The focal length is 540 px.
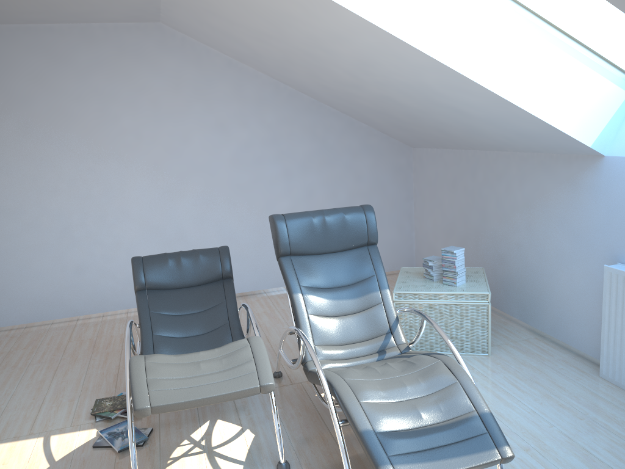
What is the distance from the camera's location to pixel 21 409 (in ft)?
12.6

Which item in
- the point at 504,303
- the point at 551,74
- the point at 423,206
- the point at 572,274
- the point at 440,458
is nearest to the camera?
the point at 440,458

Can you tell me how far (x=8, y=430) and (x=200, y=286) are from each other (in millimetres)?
1546

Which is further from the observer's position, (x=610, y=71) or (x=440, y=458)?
(x=610, y=71)

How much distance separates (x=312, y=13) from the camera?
130 inches

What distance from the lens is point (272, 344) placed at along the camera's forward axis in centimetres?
468

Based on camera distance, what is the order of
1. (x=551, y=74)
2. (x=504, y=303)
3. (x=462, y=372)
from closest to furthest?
(x=462, y=372) → (x=551, y=74) → (x=504, y=303)

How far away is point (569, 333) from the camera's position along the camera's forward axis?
164 inches

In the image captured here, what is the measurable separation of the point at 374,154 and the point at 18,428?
4.37 metres

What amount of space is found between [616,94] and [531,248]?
1391 mm

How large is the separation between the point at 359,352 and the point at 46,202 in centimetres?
370

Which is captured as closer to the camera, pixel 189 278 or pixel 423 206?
pixel 189 278

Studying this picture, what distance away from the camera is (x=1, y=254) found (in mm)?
5359

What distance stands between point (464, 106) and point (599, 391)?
6.98 ft

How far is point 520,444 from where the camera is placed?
9.98 ft

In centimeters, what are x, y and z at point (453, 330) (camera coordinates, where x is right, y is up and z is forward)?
(110, -75, 421)

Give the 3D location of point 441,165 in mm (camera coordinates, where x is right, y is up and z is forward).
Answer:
(1372, 730, 5755)

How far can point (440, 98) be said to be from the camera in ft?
12.9

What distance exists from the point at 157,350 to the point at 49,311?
8.59 feet

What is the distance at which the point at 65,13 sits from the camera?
15.7ft

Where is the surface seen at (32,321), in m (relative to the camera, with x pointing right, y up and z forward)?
(-2.87, -0.89, 5.55)

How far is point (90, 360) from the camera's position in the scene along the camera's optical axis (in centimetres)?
460

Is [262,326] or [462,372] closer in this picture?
[462,372]
